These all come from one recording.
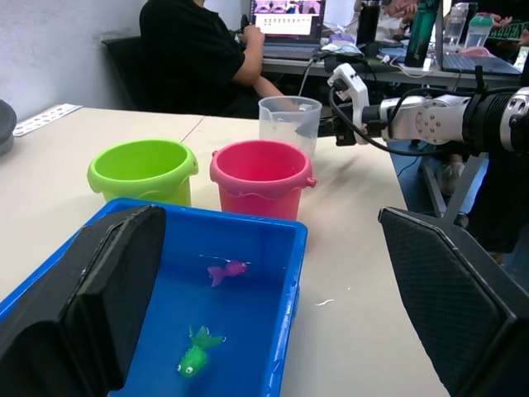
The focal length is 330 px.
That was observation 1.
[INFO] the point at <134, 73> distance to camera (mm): 964
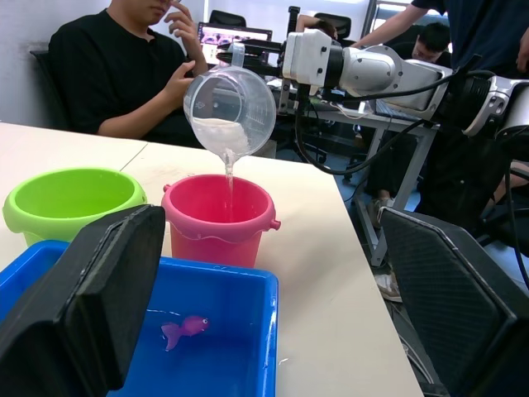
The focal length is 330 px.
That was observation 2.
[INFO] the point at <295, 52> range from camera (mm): 329
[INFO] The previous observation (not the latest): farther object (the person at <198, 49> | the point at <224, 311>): person at <198, 49>
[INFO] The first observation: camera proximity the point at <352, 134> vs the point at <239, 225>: point at <239, 225>
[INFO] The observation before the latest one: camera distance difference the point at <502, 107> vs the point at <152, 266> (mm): 263
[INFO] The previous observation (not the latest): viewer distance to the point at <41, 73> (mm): 761
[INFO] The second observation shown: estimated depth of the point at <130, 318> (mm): 72
